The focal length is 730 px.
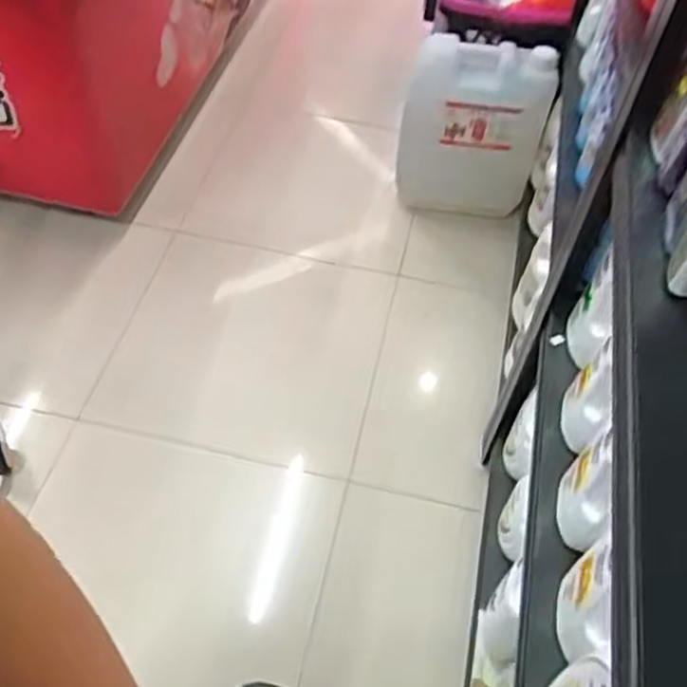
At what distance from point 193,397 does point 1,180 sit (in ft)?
2.631

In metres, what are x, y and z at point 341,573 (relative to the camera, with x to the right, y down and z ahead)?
(-0.005, 0.499, 1.589)

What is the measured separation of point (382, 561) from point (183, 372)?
37.15 inches

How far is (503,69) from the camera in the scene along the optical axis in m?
1.713

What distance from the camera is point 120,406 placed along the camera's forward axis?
7.271ft

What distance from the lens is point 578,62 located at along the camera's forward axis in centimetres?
153.7

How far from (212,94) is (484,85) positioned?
0.893 meters

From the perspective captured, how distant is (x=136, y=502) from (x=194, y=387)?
608mm

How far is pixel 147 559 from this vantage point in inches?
65.44

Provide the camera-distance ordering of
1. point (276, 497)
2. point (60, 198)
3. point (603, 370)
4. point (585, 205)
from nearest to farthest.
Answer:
point (603, 370), point (585, 205), point (276, 497), point (60, 198)

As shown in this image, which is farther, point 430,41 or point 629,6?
point 430,41

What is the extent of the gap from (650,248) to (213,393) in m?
1.630

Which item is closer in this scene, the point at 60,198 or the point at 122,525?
the point at 122,525

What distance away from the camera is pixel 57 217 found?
2049 mm

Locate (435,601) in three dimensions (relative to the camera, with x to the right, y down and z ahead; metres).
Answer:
(0.190, 0.536, 1.525)

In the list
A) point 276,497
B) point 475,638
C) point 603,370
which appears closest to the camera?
point 603,370

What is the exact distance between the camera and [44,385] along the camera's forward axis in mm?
2199

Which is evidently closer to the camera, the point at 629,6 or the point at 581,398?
the point at 581,398

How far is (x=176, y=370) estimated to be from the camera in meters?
2.212

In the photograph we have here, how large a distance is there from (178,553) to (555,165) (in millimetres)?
1226

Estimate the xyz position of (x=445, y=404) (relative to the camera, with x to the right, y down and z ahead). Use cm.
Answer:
(30.8, 18.5, 221.7)

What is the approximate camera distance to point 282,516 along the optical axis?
1.603m

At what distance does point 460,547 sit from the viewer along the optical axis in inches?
58.22
